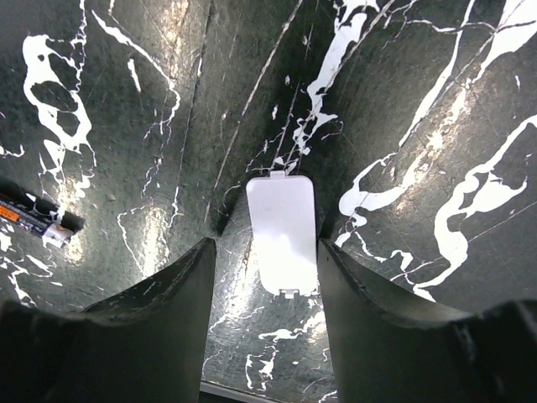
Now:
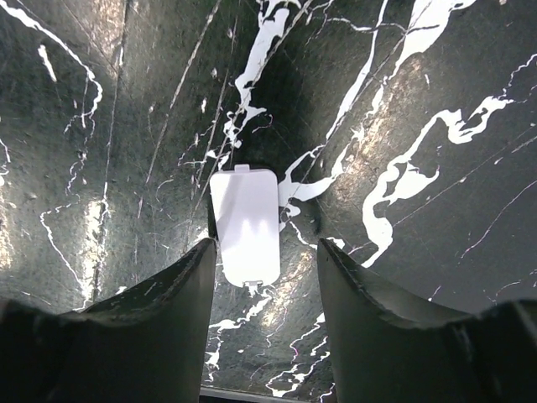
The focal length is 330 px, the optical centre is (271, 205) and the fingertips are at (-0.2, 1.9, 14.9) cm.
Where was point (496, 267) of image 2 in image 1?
out of view
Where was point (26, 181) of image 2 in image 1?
[108, 184]
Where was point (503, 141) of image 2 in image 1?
out of view
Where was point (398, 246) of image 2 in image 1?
[473, 263]
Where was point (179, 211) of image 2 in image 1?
[244, 217]
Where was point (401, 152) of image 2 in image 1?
[482, 161]
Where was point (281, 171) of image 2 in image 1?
[349, 179]
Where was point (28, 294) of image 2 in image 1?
[102, 289]
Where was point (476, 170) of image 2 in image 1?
out of view
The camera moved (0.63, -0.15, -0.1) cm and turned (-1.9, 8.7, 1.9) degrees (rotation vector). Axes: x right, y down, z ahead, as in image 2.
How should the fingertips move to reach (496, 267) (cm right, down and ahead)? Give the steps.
Match in image 1: out of view, so can't triangulate
Estimated depth ≈ 17.3 cm
Right of the camera = (x - centre x) * depth / focal length = (496 - 271) * 17.3 / 330 = 11.8 cm
Down from the camera = (y - centre y) * depth / focal length = (267 - 205) * 17.3 / 330 = 3.3 cm
From the fingertips = (right, down, depth) - fingertips = (11.8, 3.3, 17.3) - (-0.2, 1.9, 14.9) = (12.0, 1.4, 2.4) cm
Would closing now pinch that exact spot? no
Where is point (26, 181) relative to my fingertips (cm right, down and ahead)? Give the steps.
Match in image 1: (108, 184)
Lens distortion: small
Corrected for the turn = (108, 184) rotated by (1.9, -8.7, -1.9) degrees = (39, 177)
Shift in x = 39 - 26 = 13 px
Pixels from centre = 39 - 271 = -232 px
Depth = (focal length * move right - pixels from centre * move ahead) / shift = (330 * 0.63 - (-232) * (-0.1)) / 13 = (207.9 - 23.2) / 13 = 184.7 / 13 = 14.2 cm
Right of the camera ≈ -10.7 cm
Down from the camera ≈ -1.0 cm
From the fingertips = (right, down, depth) - fingertips = (-10.7, -1.0, 14.2) - (-0.2, 1.9, 14.9) = (-10.5, -2.9, -0.7) cm
Would closing now pinch that exact spot? no
